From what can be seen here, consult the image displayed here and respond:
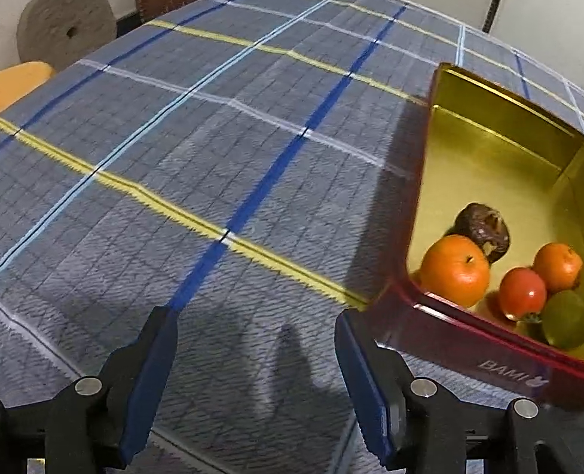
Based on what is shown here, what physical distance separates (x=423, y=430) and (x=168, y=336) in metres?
0.075

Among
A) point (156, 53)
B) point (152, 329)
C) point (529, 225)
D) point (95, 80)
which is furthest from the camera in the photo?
point (156, 53)

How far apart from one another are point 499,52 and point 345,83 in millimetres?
350

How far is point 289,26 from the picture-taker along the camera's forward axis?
1.252ft

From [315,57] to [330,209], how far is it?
200 mm

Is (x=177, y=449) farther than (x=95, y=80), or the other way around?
(x=95, y=80)

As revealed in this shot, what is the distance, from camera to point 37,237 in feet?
0.592

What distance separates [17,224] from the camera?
0.602 ft

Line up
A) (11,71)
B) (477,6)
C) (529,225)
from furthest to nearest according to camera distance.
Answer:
1. (477,6)
2. (11,71)
3. (529,225)

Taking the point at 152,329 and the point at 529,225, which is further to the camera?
the point at 529,225

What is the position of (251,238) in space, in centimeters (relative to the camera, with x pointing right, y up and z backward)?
(-2.2, -0.1, -20.3)

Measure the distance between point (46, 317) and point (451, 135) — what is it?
1.055ft

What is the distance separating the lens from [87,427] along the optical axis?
0.060 metres

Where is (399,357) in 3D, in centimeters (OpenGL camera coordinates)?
(2.9, -3.2, -9.2)

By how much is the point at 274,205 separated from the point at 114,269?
3.92 inches

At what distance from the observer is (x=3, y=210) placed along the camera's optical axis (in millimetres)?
188

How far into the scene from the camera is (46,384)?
0.136 meters

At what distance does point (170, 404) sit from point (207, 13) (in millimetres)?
432

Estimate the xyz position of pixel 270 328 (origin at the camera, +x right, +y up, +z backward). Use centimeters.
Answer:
(-1.0, -4.4, -17.5)

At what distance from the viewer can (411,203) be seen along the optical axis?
0.171 metres

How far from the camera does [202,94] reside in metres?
0.278

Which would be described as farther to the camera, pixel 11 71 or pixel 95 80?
pixel 11 71

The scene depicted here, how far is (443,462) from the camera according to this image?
2.18 inches
